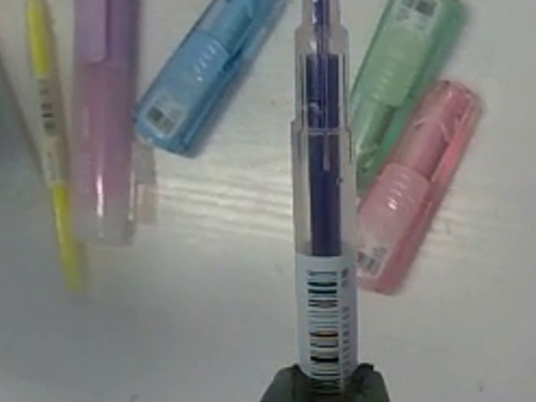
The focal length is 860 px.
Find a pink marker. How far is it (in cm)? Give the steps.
Location: (404, 196)
Edges: (383, 172), (440, 200)
Apparent span = √((440 − 383)² + (200 − 172)²) = 64 px
True span ≈ 2.4 cm
Depth = focal length × true span / apparent span = 860 × 2.4 / 64 = 32.2 cm
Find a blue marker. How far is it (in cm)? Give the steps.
Location: (211, 59)
Edges: (187, 38), (241, 74)
Apparent span = √((241 − 187)² + (74 − 38)²) = 65 px
True span ≈ 2.6 cm
Depth = focal length × true span / apparent span = 860 × 2.6 / 65 = 34.4 cm
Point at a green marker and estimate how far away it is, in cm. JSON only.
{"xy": [419, 27], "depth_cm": 31.7}
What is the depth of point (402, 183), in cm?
31.9
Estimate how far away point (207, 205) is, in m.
0.35
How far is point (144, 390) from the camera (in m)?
0.36
